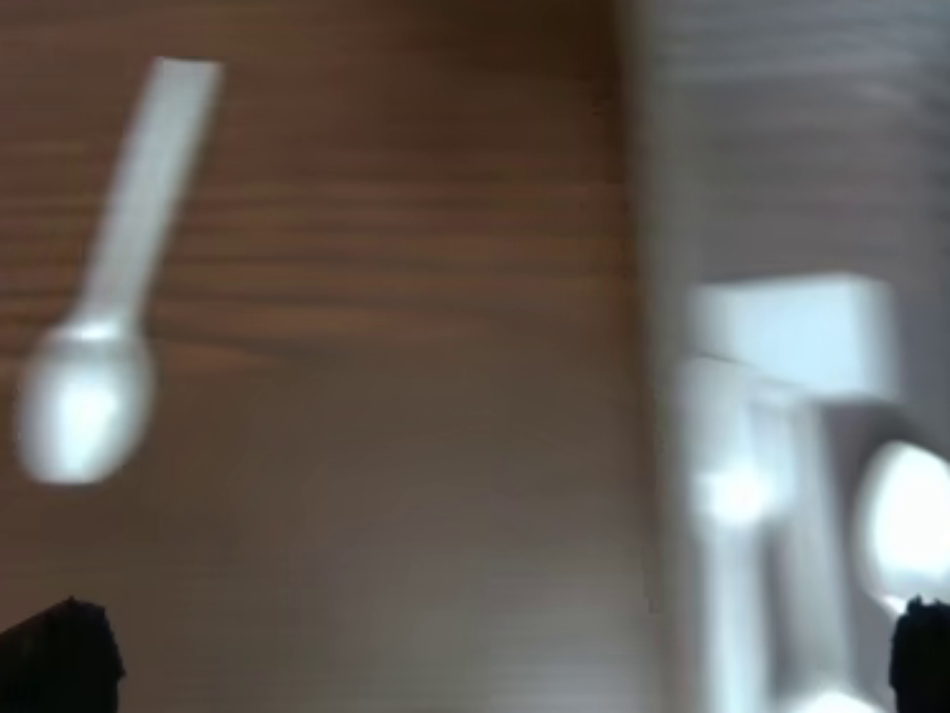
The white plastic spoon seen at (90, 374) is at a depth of 30.9 centimeters.
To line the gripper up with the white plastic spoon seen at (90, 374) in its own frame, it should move 15.2 centimeters to the left and 7.1 centimeters down.
